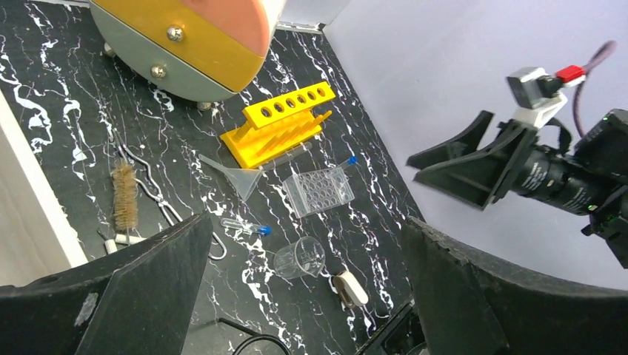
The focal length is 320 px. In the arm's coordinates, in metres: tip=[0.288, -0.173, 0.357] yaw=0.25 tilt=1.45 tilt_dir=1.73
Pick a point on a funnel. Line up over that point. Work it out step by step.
Funnel: pixel (243, 177)
Spot straight below the gripper: (136, 311)
Error right in the image ≈ 0.103 m
Error up in the image ≈ 0.214 m
Image right, in the arm's axes = (cos(yaw), sin(yaw)) = (cos(0.25), sin(0.25)) = (0.969, 0.247)
Image up, in the arm's axes = (-sin(yaw), cos(yaw)) = (-0.247, 0.969)
Move = error right × image right + error up × image up = 0.103 × (0.969, 0.247) + 0.214 × (-0.247, 0.969) = (0.047, 0.233) m
New position = tip + move = (0.288, -0.173) + (0.047, 0.233) = (0.335, 0.060) m
Length of the move = √(0.047² + 0.233²) = 0.238 m
Lined up before the move (within 0.02 m)? 0.238 ≥ 0.02, so no
